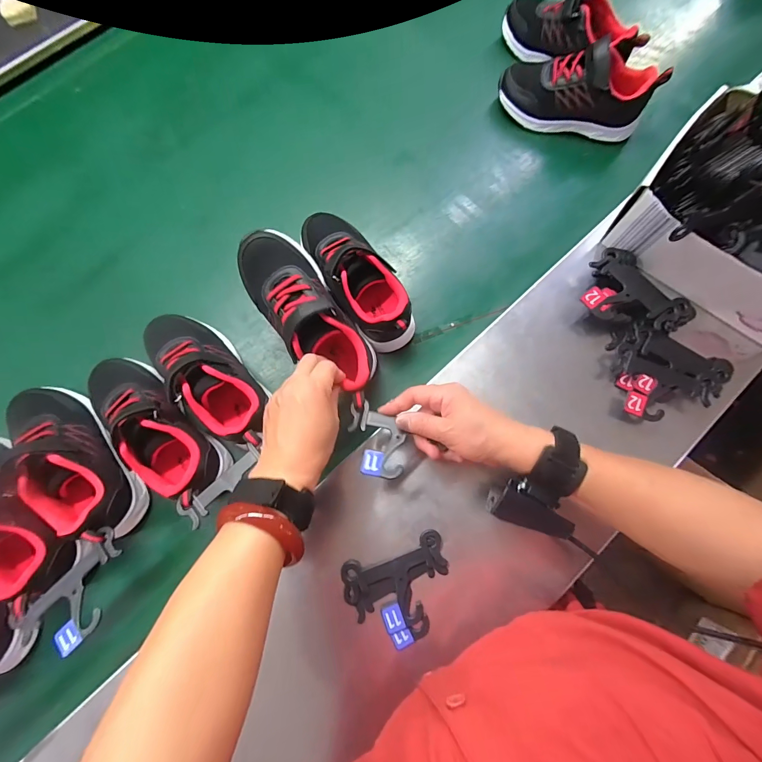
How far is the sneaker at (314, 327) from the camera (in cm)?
38.0
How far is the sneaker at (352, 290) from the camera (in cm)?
42.1
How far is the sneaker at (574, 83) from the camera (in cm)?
49.0
